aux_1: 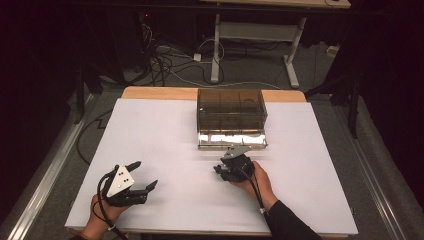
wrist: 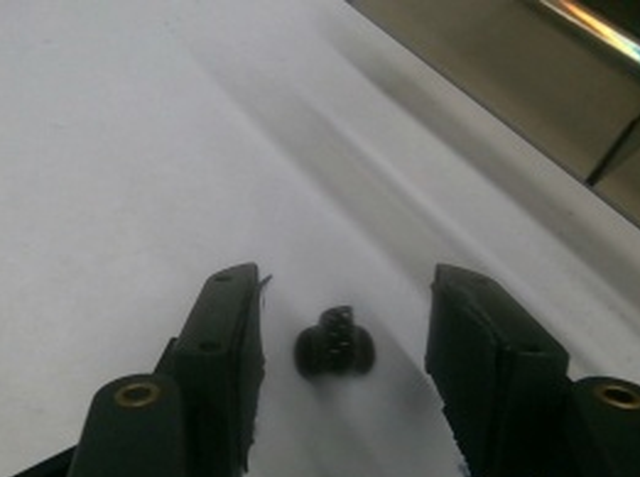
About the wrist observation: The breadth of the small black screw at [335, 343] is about 0.017 meters.
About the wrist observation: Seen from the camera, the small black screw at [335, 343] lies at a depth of 0.114 meters.
